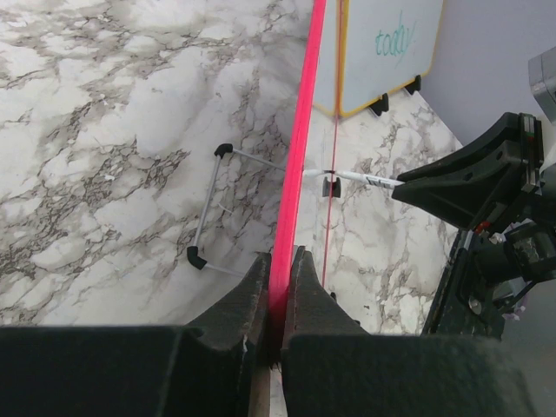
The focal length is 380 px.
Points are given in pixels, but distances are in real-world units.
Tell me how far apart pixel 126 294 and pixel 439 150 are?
639mm

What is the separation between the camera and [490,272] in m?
0.60

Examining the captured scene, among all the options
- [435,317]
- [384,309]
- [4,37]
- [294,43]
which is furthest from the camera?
[294,43]

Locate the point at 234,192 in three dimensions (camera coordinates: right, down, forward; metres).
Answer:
(-0.048, -0.018, 0.430)

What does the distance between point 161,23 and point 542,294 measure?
0.82m

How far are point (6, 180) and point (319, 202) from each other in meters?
0.33

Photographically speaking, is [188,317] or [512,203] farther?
[188,317]

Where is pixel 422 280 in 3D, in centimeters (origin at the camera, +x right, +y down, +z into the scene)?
(21.6, 10.7, 54.6)

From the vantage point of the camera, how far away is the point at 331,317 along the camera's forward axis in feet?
0.28

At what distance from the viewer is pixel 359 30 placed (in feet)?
1.70

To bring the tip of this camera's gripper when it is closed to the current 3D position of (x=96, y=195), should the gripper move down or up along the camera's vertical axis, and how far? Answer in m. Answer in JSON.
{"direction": "up", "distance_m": 0.033}

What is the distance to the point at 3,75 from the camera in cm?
35.3

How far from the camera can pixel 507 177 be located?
0.29 meters

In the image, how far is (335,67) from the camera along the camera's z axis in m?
0.52

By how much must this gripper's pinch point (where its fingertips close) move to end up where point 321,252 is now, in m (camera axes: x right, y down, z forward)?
(0.052, 0.034, 0.317)

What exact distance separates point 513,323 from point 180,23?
0.70 m

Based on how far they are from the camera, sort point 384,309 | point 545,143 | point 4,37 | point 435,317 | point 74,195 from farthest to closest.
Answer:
point 435,317
point 384,309
point 4,37
point 74,195
point 545,143

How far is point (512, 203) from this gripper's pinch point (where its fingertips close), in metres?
0.24

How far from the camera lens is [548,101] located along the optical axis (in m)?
0.25

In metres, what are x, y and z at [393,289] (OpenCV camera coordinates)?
(0.159, 0.112, 0.506)

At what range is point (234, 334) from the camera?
0.07 m

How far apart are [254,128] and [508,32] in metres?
0.55

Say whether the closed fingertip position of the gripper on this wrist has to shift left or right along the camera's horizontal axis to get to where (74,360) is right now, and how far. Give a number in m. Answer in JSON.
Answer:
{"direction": "left", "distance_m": 0.020}

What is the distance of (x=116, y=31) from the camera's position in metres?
0.44

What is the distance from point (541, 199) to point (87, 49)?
46.2 centimetres

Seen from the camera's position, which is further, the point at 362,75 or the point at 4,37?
the point at 362,75

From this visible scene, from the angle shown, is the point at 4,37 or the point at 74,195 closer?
the point at 74,195
